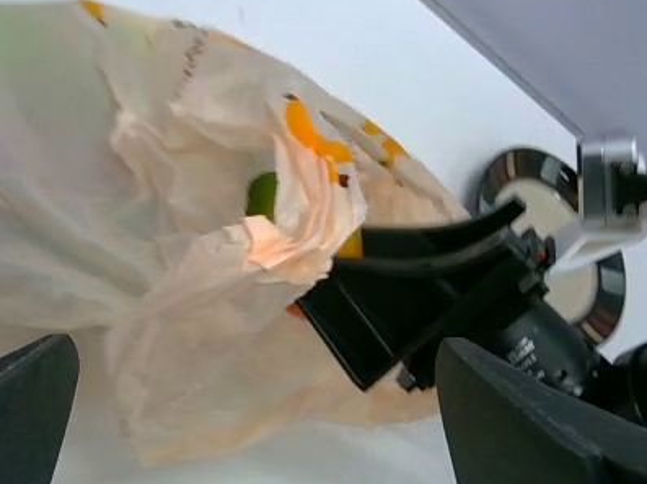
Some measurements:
Is it the point at (339, 225) or the point at (4, 193) that's closer to the camera?
point at (339, 225)
depth of the point at (44, 20)
Answer in cm. Just the number.
33.5
Straight-line distance, the point at (339, 225) to the point at (4, 193) in cm? Just the number.
18.3
At what distance from the camera does the point at (374, 281) appear in cm? Just the number.
28.3
Camera-to-point at (620, 478) range in cm? Just the number.
7.3
